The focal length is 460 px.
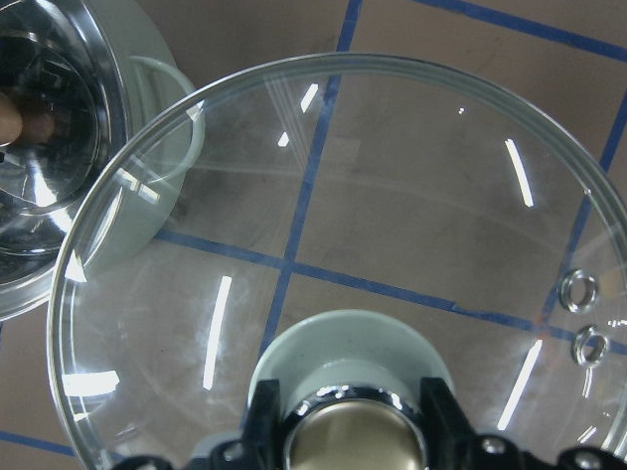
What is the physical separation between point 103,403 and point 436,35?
0.339 m

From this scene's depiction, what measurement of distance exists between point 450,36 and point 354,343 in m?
0.301

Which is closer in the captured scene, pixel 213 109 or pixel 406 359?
pixel 406 359

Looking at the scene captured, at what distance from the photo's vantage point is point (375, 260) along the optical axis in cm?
39.1

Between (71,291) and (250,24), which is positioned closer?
(71,291)

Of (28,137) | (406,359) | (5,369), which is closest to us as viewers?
(406,359)

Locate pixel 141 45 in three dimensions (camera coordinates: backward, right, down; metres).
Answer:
(-0.274, -0.103, -0.113)

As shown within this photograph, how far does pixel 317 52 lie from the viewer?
0.364 meters

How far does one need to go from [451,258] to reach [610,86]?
0.188m

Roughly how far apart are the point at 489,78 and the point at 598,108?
0.095 metres

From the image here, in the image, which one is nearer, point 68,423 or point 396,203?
point 68,423

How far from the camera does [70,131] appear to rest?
0.348 meters

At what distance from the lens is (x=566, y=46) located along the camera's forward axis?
0.360 m

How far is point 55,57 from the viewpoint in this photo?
0.332 m

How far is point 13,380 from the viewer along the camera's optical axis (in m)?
0.432

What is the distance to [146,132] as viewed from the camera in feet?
0.637

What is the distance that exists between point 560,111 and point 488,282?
15.5 centimetres

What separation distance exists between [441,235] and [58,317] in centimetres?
29.2

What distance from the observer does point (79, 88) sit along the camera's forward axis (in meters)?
0.339

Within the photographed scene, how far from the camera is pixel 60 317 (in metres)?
0.194

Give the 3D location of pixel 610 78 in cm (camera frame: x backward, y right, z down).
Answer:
(-36.5, 24.0, -12.7)

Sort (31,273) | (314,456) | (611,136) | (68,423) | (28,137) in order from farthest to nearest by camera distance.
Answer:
(611,136), (28,137), (31,273), (68,423), (314,456)

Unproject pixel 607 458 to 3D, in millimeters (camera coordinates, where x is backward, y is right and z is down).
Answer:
(-100, 65, 49)
